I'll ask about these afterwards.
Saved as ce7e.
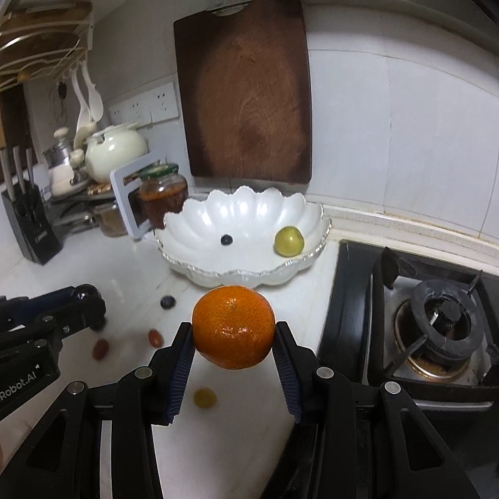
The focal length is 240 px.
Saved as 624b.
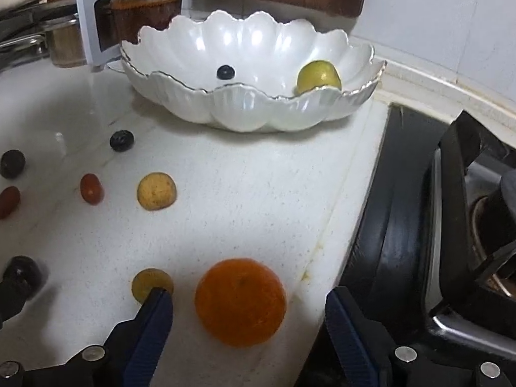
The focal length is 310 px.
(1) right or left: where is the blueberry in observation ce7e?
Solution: left
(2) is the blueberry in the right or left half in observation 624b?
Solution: left
